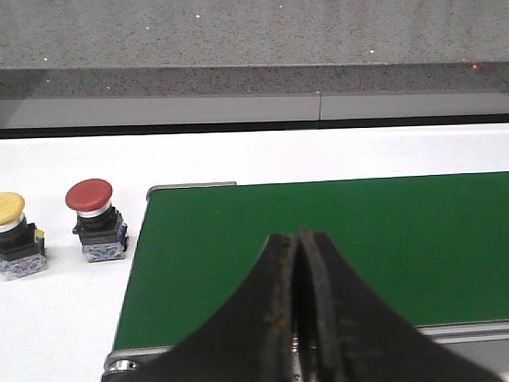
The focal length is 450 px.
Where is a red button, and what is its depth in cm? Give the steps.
Position in the image: (88, 195)
Edge pixels: (66, 195), (111, 195)
Size in pixels = 111 − 66 = 45 px
True size ≈ 3.7 cm
Distance = focal length × true size ÷ size in pixels = 450 × 3.7 ÷ 45 = 37.0 cm
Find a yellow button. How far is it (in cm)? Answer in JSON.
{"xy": [11, 202], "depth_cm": 38.5}
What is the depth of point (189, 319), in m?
0.30
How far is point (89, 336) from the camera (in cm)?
36.9
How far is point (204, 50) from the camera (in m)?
0.56
